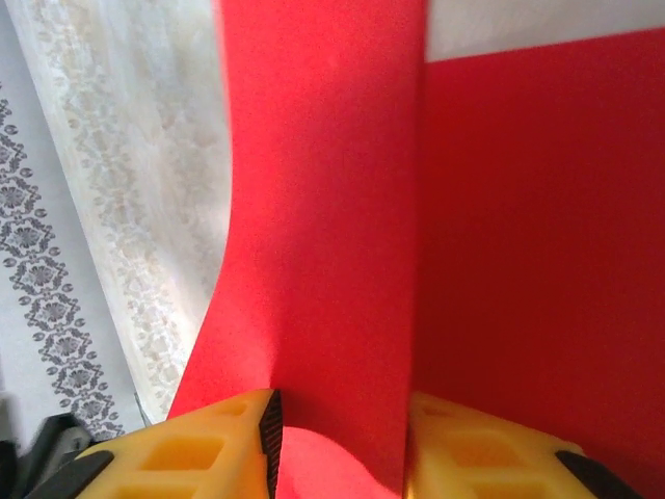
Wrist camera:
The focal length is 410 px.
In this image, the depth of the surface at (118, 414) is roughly 27.3 inches.
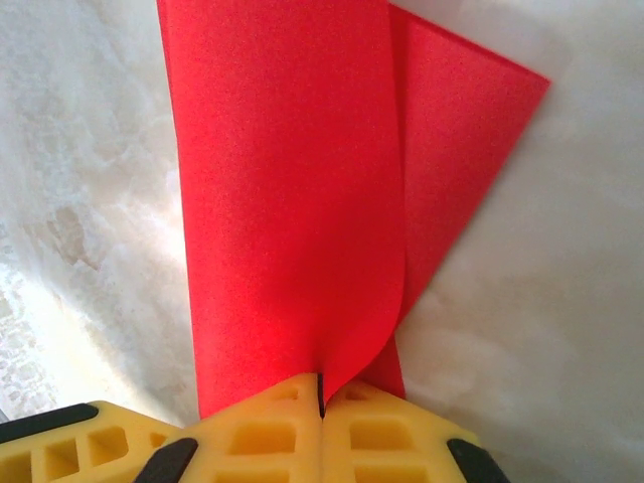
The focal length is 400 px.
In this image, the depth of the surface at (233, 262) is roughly 3.7 inches.
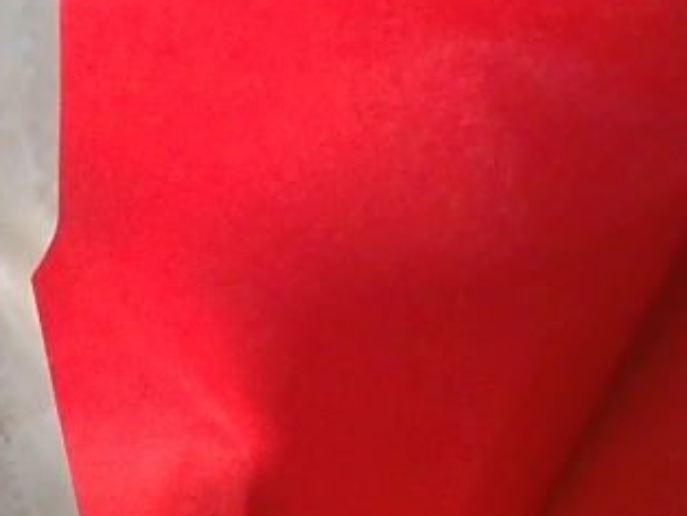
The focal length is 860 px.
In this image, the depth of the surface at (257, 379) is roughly 3.8 inches.
